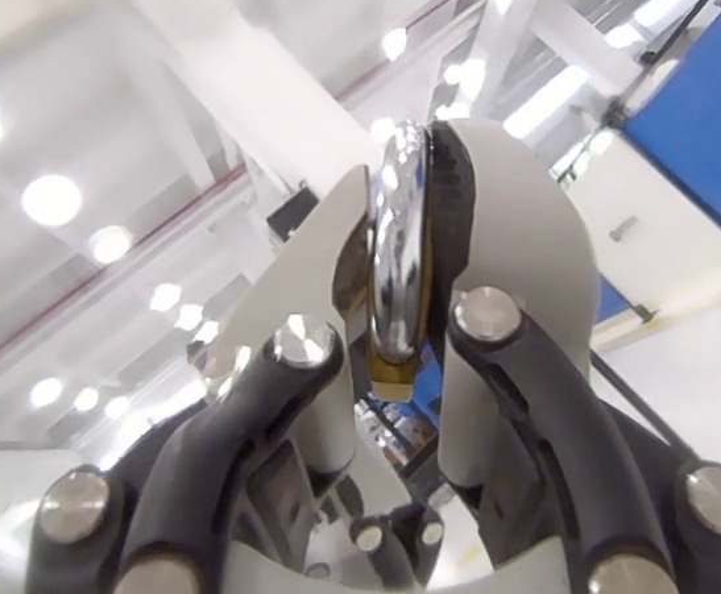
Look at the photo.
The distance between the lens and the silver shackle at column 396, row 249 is 12cm.
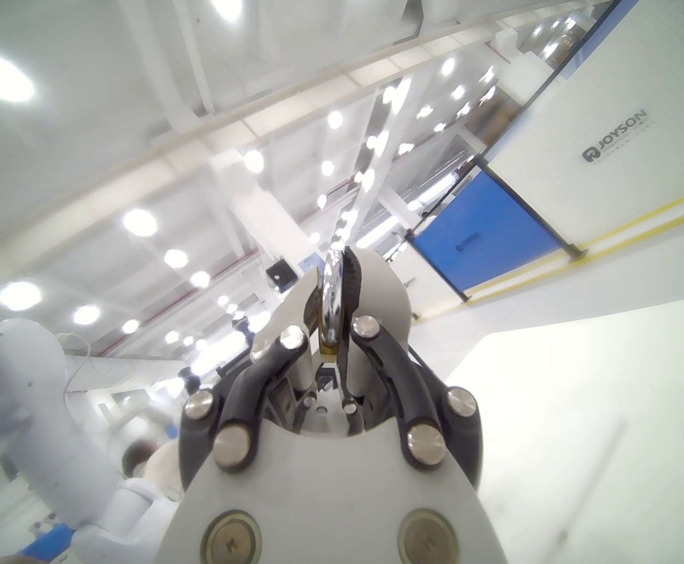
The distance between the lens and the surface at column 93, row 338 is 451cm.
